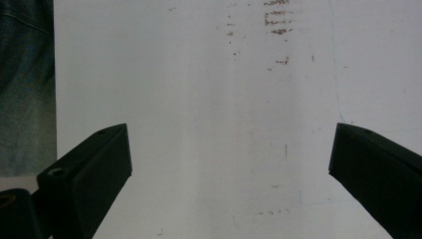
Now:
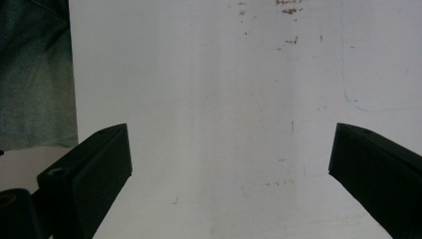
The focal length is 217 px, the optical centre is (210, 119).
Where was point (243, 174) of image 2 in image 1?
[233, 202]
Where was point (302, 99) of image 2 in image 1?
[295, 121]
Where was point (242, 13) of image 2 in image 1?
[230, 34]
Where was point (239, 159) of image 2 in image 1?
[229, 186]
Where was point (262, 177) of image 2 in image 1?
[254, 205]
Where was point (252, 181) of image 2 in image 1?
[243, 210]
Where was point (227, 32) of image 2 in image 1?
[215, 53]
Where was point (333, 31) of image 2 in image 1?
[325, 51]
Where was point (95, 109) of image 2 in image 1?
[76, 132]
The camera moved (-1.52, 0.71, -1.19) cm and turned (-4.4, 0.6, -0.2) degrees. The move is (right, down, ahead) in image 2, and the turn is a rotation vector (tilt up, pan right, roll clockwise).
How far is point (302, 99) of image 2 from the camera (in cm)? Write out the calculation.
Match in image 1: (295, 121)
Lens distortion: small
With the camera's turn undone = (295, 121) rotated by (4.4, -0.6, 0.2) degrees = (293, 105)
Shift in x = 293 − 302 = -9 px, too small to triangulate
Depth ≈ 24.8 cm
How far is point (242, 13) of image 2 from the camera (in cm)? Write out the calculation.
Match in image 1: (230, 34)
Lens distortion: small
With the camera's turn undone = (230, 34) rotated by (4.4, -0.6, 0.2) degrees = (229, 14)
Shift in x = 229 − 242 = -13 px
Pixels from centre = 229 − 210 = 19 px
Depth = (focal length × move right − pixels from centre × move ahead) / shift = (217 × (-1.52) − 19 × (-1.19)) / (-13) = (-329.84 − (-22.61)) / (-13) = -307.23 / (-13) = 23.6 cm
